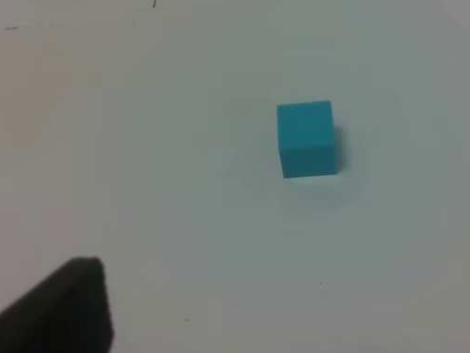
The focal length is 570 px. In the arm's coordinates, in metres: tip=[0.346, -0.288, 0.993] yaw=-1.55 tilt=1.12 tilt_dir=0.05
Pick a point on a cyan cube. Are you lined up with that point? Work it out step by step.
Cyan cube: pixel (306, 140)
Where the gripper would land, going straight down: below the image
Gap right in the image ≈ 0.009 m
Gap up in the image ≈ 0.208 m
Image right, in the arm's axes = (cos(yaw), sin(yaw)) = (cos(-1.55), sin(-1.55)) = (0.021, -1.000)
Image up, in the arm's axes = (-sin(yaw), cos(yaw)) = (1.000, 0.021)
Move = gap right × image right + gap up × image up = 0.009 × (0.021, -1.000) + 0.208 × (1.000, 0.021) = (0.208, -0.005) m
Goal = tip + move = (0.346, -0.288) + (0.208, -0.005) = (0.554, -0.293) m
Distance to move = √(0.208² + (-0.005)²) = 0.208 m
Lined up (within 0.02 m)? 0.208 ≥ 0.02, so no
